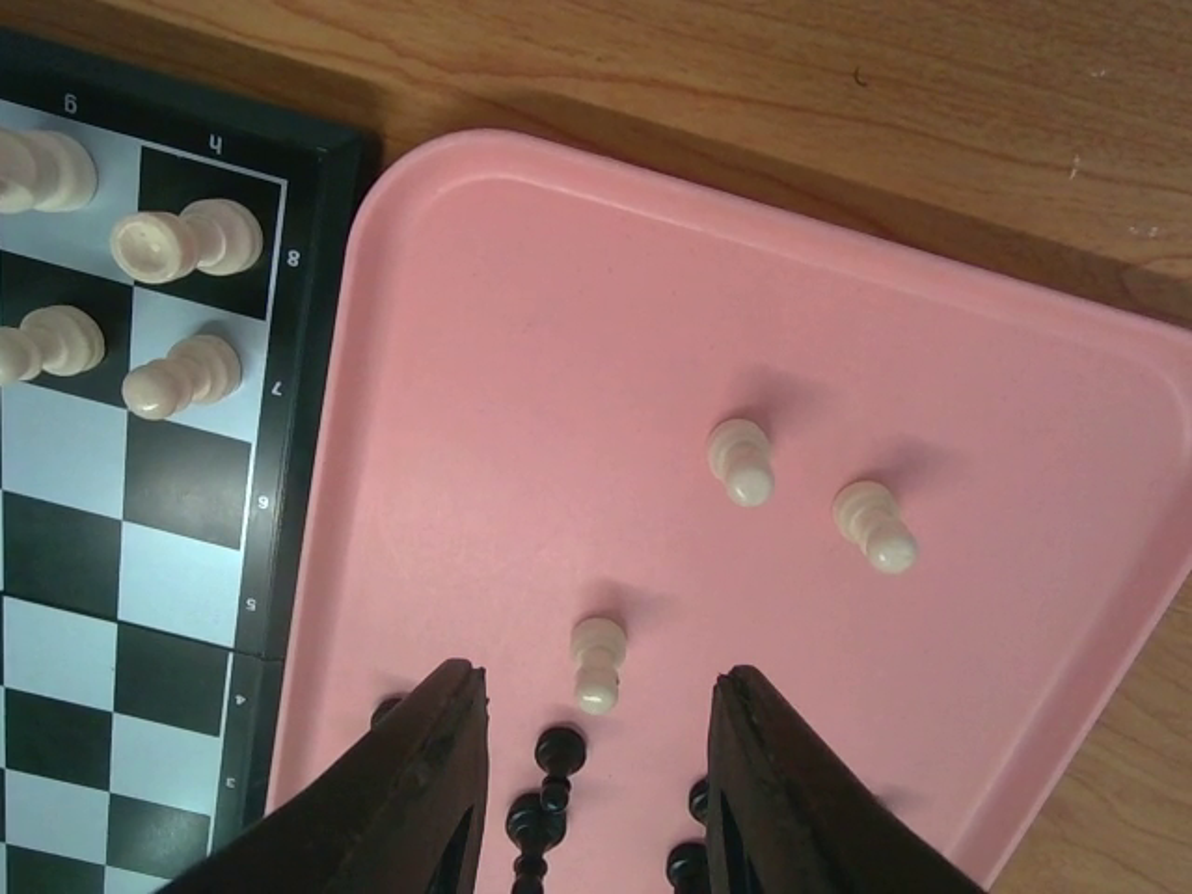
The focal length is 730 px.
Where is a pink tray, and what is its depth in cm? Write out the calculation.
Position in the image: (561, 311)
Opposite edges: (318, 463), (1115, 684)
Apparent span = sqrt((1115 - 318)**2 + (684 - 463)**2) = 827 px
Physical span ~ 22.0 cm
Distance from the camera = focal length * physical span / apparent span = 730 * 22.0 / 827 = 19.4 cm
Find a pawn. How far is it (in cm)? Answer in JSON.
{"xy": [200, 367], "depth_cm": 16.3}
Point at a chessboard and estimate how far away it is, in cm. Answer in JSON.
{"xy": [151, 531], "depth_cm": 19.1}
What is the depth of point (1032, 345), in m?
0.177
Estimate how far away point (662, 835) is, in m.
0.235
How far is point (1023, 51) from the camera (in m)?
0.159
